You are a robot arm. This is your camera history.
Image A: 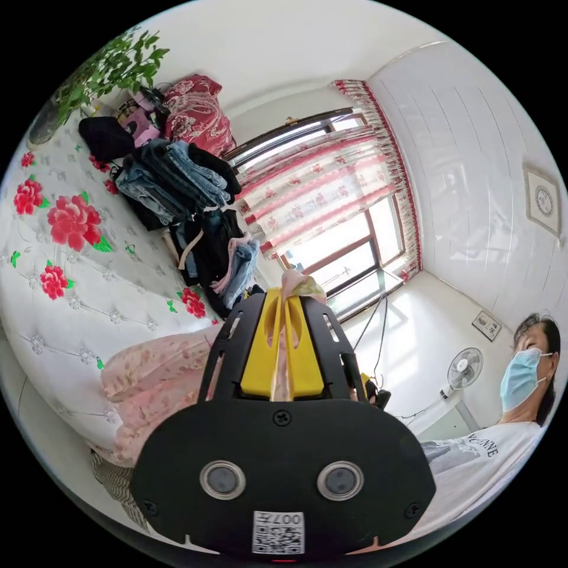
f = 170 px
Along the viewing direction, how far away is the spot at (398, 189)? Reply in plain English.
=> About 1.73 metres.
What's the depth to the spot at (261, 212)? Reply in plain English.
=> Maybe 1.69 metres.
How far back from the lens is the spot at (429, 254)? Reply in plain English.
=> About 2.08 metres from the camera.
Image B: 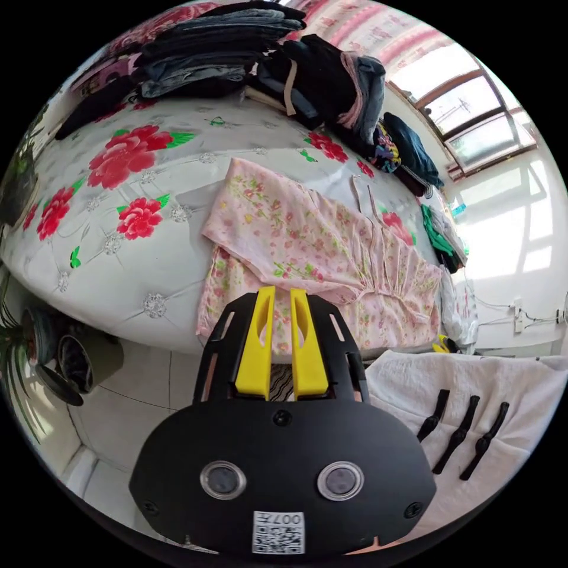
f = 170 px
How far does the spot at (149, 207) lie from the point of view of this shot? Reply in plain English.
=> Somewhere near 0.18 metres.
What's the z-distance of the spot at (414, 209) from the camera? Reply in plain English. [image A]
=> Its depth is about 1.86 metres.
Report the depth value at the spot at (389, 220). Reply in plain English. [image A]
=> Maybe 2.19 metres.
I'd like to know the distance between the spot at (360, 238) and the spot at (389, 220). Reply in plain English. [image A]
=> Estimated: 0.62 metres.
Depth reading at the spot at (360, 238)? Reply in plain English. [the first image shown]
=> 2.29 metres.
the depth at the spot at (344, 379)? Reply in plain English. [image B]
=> Its depth is about 0.06 metres.
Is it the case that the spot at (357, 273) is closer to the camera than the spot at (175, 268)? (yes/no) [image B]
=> No.
